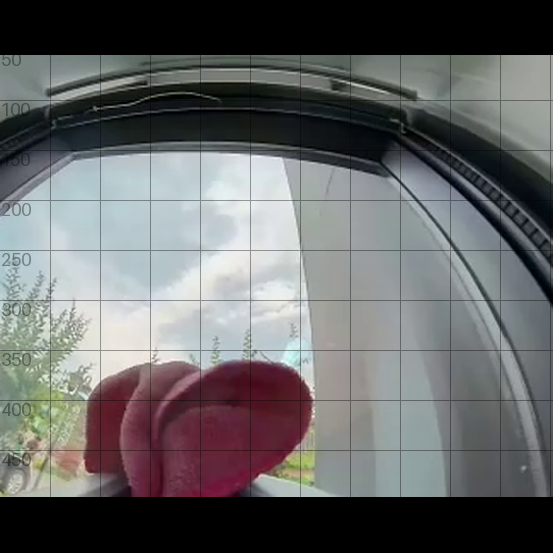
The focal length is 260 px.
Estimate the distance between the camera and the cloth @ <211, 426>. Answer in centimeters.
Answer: 7.3 centimetres
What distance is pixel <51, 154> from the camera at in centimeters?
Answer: 38.4 centimetres
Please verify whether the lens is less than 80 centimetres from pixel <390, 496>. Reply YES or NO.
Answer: YES
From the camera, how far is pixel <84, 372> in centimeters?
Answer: 220.2 centimetres
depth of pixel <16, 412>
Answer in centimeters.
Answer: 153.1 centimetres
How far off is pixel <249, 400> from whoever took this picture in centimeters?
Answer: 8.4 centimetres
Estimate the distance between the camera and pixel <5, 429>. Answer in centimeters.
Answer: 139.0 centimetres
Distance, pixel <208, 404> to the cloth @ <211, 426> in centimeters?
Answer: 1.0 centimetres
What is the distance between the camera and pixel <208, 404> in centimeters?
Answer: 8.2 centimetres
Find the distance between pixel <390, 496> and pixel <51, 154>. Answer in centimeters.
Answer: 90.3 centimetres
